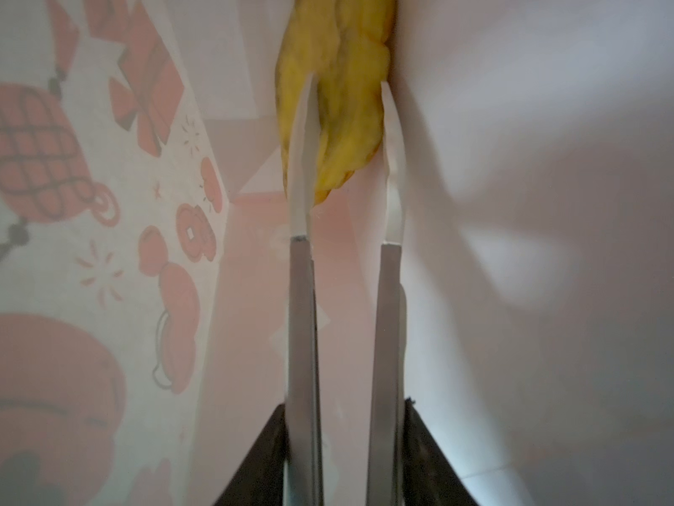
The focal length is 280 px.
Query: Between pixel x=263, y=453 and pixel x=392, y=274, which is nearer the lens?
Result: Pixel x=263, y=453.
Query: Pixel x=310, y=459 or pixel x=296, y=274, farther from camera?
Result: Pixel x=296, y=274.
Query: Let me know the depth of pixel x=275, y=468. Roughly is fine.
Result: 72 mm.
